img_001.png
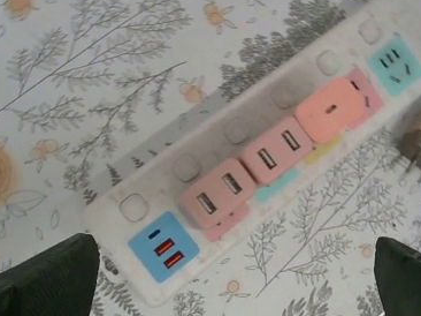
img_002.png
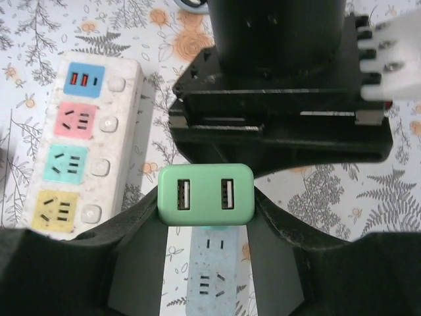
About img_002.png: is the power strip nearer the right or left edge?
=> left
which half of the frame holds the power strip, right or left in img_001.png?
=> left
